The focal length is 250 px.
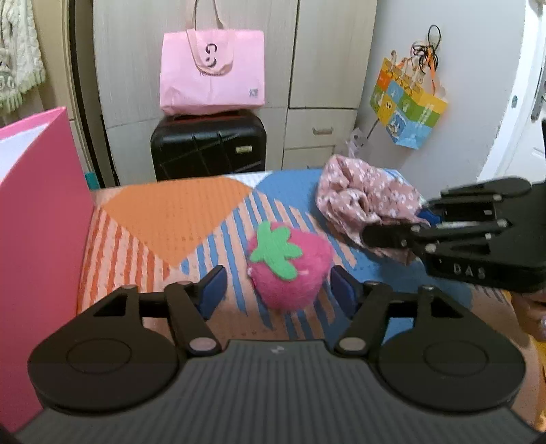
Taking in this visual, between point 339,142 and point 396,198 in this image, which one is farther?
point 339,142

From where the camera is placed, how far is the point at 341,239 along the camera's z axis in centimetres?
21.6

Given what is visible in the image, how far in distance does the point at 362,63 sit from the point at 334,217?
96.3cm

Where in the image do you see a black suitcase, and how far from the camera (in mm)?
(208, 147), 682 mm

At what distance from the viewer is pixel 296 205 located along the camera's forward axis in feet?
0.811

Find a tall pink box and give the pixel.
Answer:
(34, 222)

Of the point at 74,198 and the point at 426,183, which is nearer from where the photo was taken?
the point at 74,198

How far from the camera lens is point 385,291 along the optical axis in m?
0.092

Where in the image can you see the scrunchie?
[361, 201]

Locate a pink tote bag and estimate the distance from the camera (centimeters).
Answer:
(211, 75), 64.0 centimeters

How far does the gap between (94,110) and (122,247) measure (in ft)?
3.252

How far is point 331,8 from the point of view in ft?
2.272

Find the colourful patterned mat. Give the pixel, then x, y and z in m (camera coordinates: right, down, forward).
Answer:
[170, 211], at (-0.098, 0.001, 0.224)

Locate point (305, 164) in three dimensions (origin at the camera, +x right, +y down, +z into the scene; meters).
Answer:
(0.136, -0.208, 1.136)

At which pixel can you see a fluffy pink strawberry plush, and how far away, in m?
(290, 269), 0.142 m

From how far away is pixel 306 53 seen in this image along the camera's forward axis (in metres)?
0.795

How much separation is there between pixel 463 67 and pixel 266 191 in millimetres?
693

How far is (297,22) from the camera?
70.4cm

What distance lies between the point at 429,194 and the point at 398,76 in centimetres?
38.8

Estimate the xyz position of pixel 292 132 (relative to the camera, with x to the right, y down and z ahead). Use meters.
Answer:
(0.068, -0.318, 1.002)

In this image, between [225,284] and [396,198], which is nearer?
[225,284]

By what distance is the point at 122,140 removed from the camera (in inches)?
30.45

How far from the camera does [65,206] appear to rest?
14.5 cm
